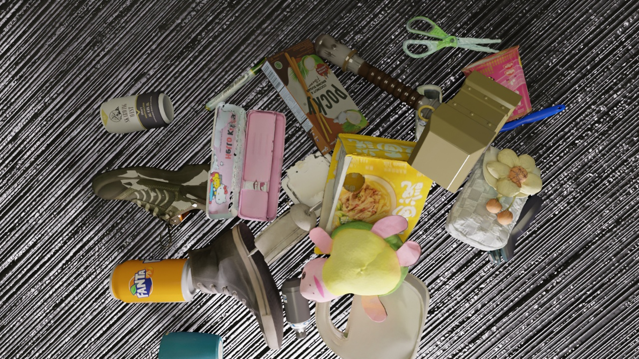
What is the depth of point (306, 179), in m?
0.776
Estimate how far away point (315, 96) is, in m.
0.780
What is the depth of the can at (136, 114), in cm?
83.2
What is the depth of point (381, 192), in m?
0.738
